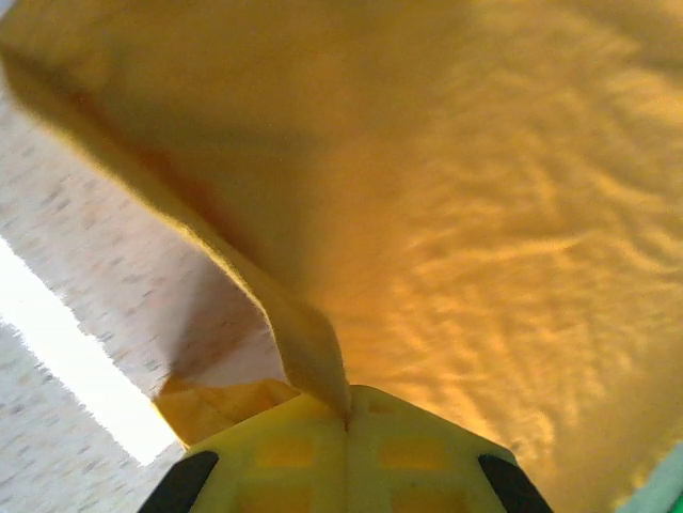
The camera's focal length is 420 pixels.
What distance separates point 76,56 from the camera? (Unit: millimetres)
Around 141 millimetres.
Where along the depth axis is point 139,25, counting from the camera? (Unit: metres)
0.144 metres.
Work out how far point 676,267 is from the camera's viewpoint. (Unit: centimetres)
Roughly 34.4 centimetres from the viewpoint.
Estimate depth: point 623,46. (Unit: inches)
Depth: 9.5 inches.
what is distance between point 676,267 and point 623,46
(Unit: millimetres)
They're about 204 millimetres apart.
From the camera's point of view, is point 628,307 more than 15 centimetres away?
yes
